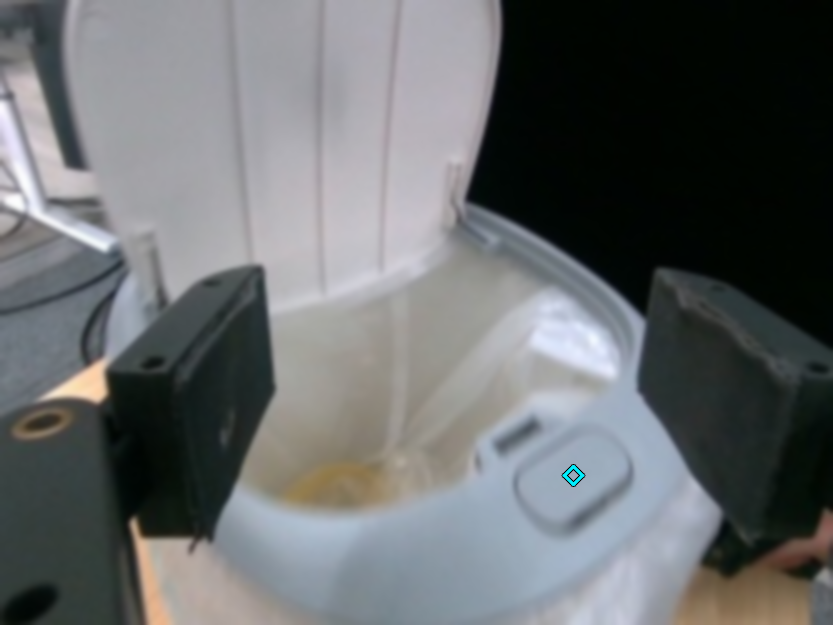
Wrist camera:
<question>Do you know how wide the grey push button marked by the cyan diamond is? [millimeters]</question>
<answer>20 mm</answer>
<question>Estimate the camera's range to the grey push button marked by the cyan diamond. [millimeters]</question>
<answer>167 mm</answer>
